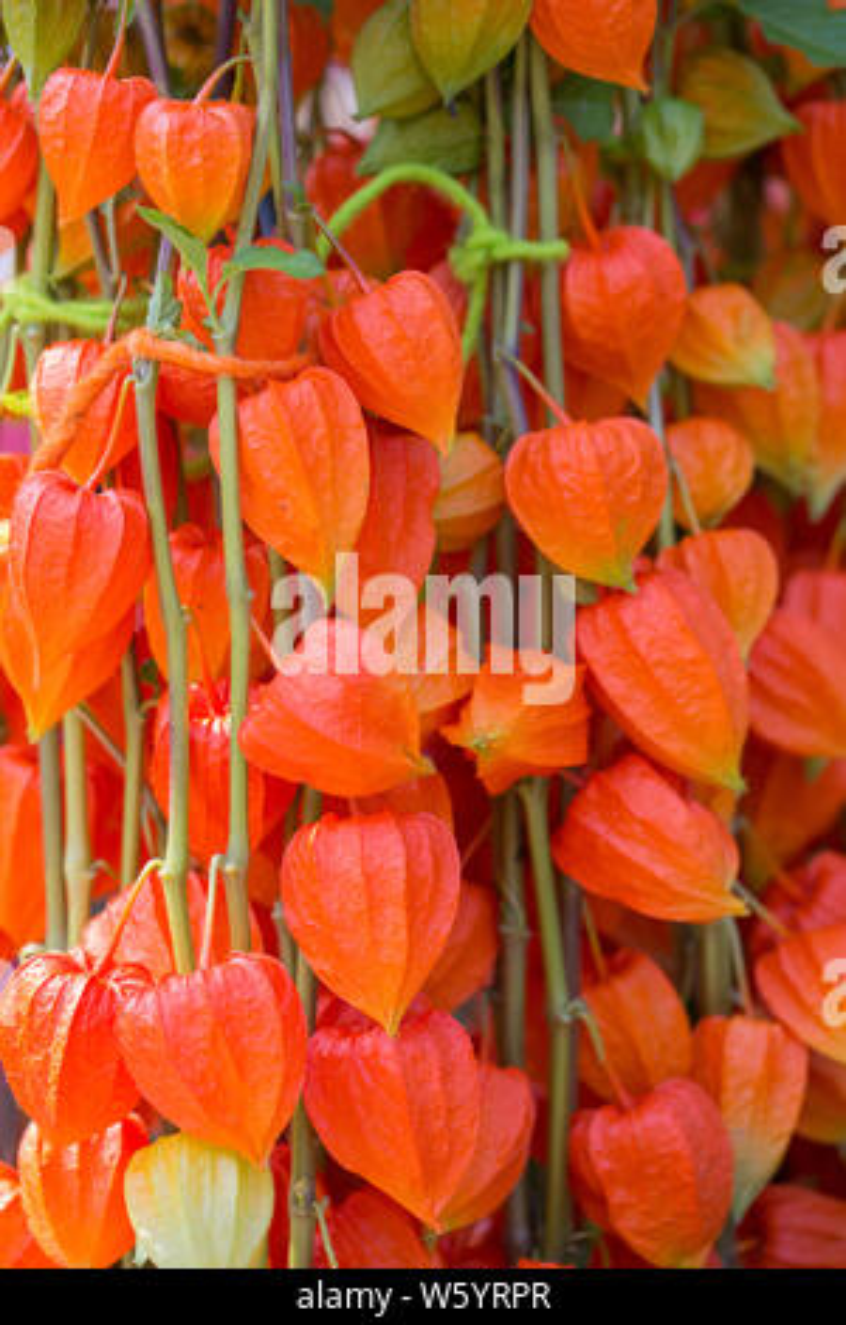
1. Give the depth of the chinese lantern pod located at column 373, row 906 relative to the camera. Tell me briefly.
The camera is 24.1 in from the chinese lantern pod located at column 373, row 906.
2. Determine whether the chinese lantern pod located at column 373, row 906 is narrower than 0.9 in.
Nope.
